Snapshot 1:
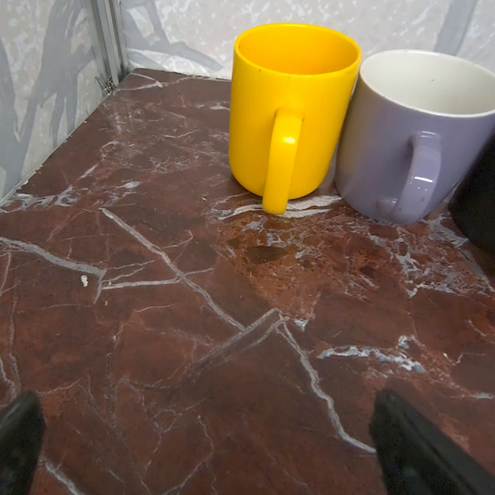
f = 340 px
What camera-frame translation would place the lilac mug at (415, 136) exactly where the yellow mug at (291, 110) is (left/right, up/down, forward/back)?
left: 2.8 inches, up: 0.6 inches, forward: 0.1 inches
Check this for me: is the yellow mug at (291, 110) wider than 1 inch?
yes
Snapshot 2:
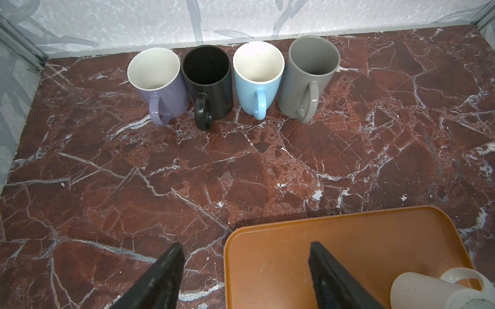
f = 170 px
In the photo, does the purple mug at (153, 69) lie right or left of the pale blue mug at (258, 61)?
left
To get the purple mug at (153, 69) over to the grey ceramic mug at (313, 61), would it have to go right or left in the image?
right
